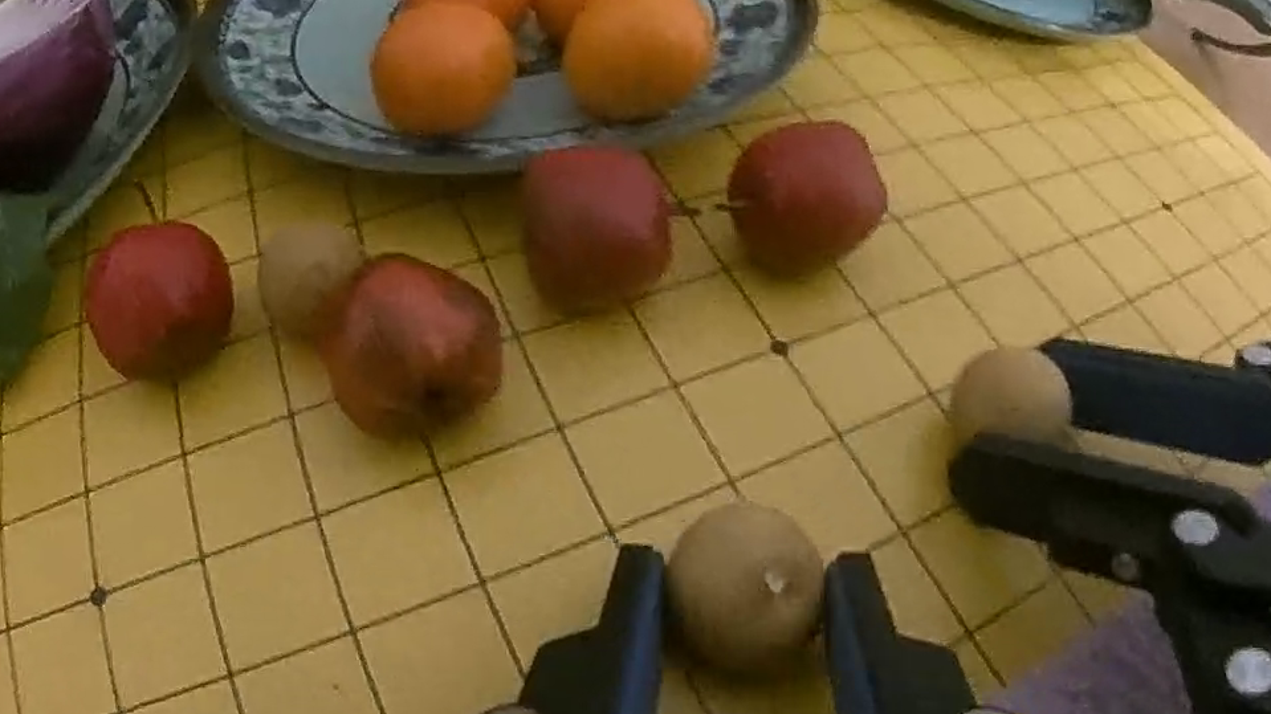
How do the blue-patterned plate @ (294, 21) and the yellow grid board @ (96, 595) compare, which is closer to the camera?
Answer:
The yellow grid board.
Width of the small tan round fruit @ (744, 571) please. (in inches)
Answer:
Approx. 0.9 inches.
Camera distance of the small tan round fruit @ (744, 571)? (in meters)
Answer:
Approx. 0.109 meters.
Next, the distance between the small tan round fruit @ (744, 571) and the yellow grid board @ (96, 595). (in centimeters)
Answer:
Approx. 11.6 centimeters.
